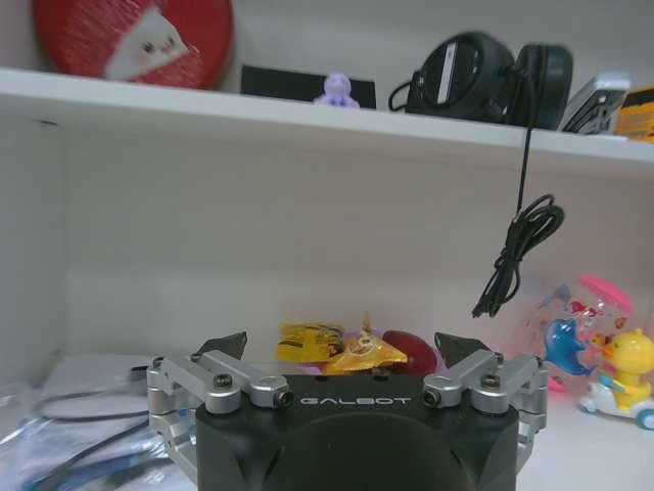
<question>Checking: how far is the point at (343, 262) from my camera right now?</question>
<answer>Looks like 61.2 centimetres.</answer>
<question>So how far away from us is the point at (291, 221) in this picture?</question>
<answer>59.0 centimetres.</answer>
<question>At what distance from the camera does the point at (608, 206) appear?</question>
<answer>It's 66.6 centimetres away.</answer>
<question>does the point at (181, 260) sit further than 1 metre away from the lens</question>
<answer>No</answer>
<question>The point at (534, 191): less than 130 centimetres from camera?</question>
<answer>Yes</answer>
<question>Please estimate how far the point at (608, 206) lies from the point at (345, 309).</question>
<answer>The distance is about 47.7 centimetres.</answer>
